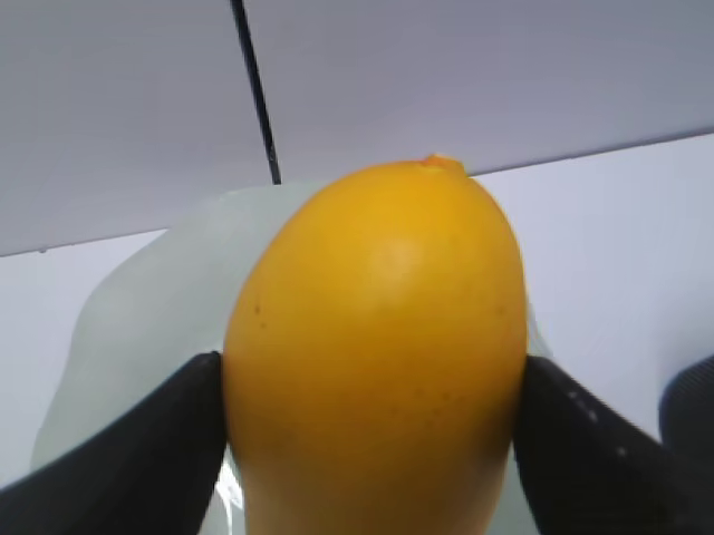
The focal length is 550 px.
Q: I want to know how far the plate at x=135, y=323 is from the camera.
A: About 25.1cm.
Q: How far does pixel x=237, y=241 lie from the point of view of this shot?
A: It's roughly 27.1cm from the lens.
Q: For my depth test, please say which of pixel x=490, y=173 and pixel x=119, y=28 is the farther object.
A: Pixel x=490, y=173, I'd say.
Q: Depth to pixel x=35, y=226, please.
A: 29.2cm or so.
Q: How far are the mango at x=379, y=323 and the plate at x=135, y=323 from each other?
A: I get 19.5cm.
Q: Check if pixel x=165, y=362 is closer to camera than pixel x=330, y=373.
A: no
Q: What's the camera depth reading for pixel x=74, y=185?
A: Estimated at 27.2cm.
